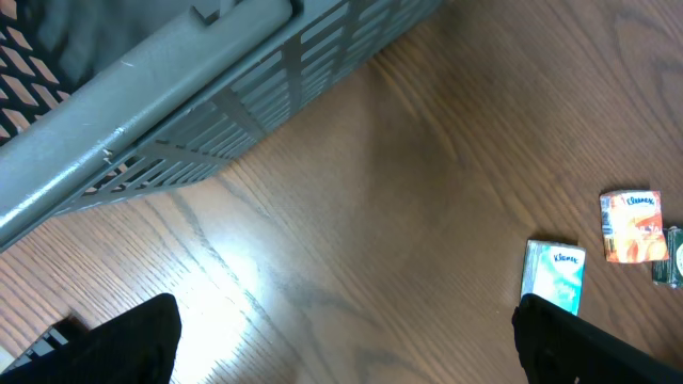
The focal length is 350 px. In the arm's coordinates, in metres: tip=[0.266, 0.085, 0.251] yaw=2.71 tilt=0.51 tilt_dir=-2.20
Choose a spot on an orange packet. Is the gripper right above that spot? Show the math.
Orange packet: pixel (632, 207)
Going straight down, the gripper lands at: (314, 236)
Offset right in the image: about 0.326 m
Offset up in the image: about 0.032 m
Image right, in the arm's axes = (cos(yaw), sin(yaw)) = (cos(2.71), sin(2.71)) = (-0.908, 0.418)
Image up, in the arm's axes = (-sin(yaw), cos(yaw)) = (-0.418, -0.908)
Move = offset right * image right + offset up * image up = 0.326 * (-0.908, 0.418) + 0.032 * (-0.418, -0.908) = (-0.309, 0.107) m
New position = tip + move = (0.266, 0.085) + (-0.309, 0.107) = (-0.043, 0.192) m
Distance to move = sqrt((-0.309)^2 + 0.107^2) = 0.327 m
Lined up (within 0.02 m)? 0.327 >= 0.02, so no
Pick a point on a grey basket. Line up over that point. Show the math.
Grey basket: pixel (176, 105)
Going straight down, the gripper lands at: (314, 236)
Offset right in the image: about -0.053 m
Offset up in the image: about 0.063 m
Image right, in the arm's axes = (cos(yaw), sin(yaw)) = (cos(2.71), sin(2.71)) = (-0.908, 0.418)
Image up, in the arm's axes = (-sin(yaw), cos(yaw)) = (-0.418, -0.908)
Move = offset right * image right + offset up * image up = -0.053 * (-0.908, 0.418) + 0.063 * (-0.418, -0.908) = (0.022, -0.079) m
New position = tip + move = (0.266, 0.085) + (0.022, -0.079) = (0.288, 0.006) m
Distance to move = sqrt(0.022^2 + (-0.079)^2) = 0.082 m
Lined up before moving (within 0.02 m)? 0.082 >= 0.02, so no
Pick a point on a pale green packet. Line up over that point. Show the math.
Pale green packet: pixel (553, 259)
Going straight down, the gripper lands at: (314, 236)
Offset right in the image: about 0.237 m
Offset up in the image: about -0.021 m
Image right, in the arm's axes = (cos(yaw), sin(yaw)) = (cos(2.71), sin(2.71)) = (-0.908, 0.418)
Image up, in the arm's axes = (-sin(yaw), cos(yaw)) = (-0.418, -0.908)
Move = offset right * image right + offset up * image up = 0.237 * (-0.908, 0.418) + (-0.021) * (-0.418, -0.908) = (-0.206, 0.118) m
New position = tip + move = (0.266, 0.085) + (-0.206, 0.118) = (0.060, 0.203) m
Distance to move = sqrt((-0.206)^2 + 0.118^2) = 0.237 m
Lined up before moving (within 0.02 m)? 0.237 >= 0.02, so no
